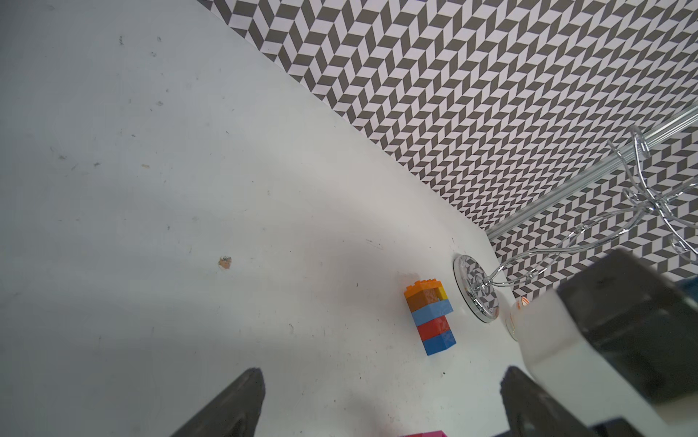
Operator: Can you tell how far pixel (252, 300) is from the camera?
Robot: Along the camera's viewing axis, pixel (252, 300) is 209 millimeters out.
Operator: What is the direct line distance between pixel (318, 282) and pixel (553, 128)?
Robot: The real-world distance between pixel (318, 282) and pixel (553, 128) is approximately 714 millimeters.
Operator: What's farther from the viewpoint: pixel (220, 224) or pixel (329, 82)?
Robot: Seen from the camera, of pixel (220, 224) and pixel (329, 82) the further one is pixel (329, 82).
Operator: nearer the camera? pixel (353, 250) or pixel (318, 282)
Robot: Pixel (353, 250) and pixel (318, 282) differ in depth, and the closer of them is pixel (318, 282).
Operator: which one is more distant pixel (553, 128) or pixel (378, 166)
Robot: Seen from the camera, of pixel (553, 128) and pixel (378, 166) the further one is pixel (553, 128).
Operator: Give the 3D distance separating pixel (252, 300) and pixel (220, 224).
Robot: Going straight from pixel (252, 300) to pixel (220, 224) covers 73 millimeters.
